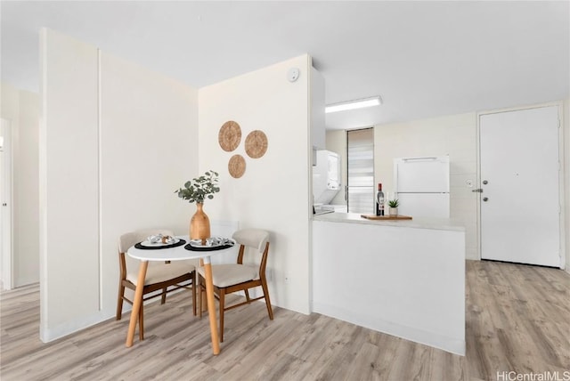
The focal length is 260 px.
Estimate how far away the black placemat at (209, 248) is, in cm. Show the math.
Edges: (184, 247), (230, 247)
Actual size ≈ 36.3 cm
Size in pixels = 230 − 184 = 46 px
Depth = focal length × actual size / size in pixels = 260 × 36.3 / 46 = 205.2 cm
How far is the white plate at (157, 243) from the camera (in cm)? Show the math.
Edges: (135, 244), (184, 240)
Actual size ≈ 40.6 cm
Size in pixels = √((184 − 135)² + (244 − 240)²) = 49 px
Depth = focal length × actual size / size in pixels = 260 × 40.6 / 49 = 215.4 cm
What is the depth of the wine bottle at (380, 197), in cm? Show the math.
Edges: (380, 183), (380, 216)
Actual size ≈ 32.5 cm
Size in pixels = 216 − 183 = 33 px
Depth = focal length × actual size / size in pixels = 260 × 32.5 / 33 = 256.1 cm
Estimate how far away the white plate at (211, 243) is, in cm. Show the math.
Edges: (189, 244), (235, 242)
Actual size ≈ 37.9 cm
Size in pixels = √((235 − 189)² + (244 − 242)²) = 46 px
Depth = focal length × actual size / size in pixels = 260 × 37.9 / 46 = 214.2 cm
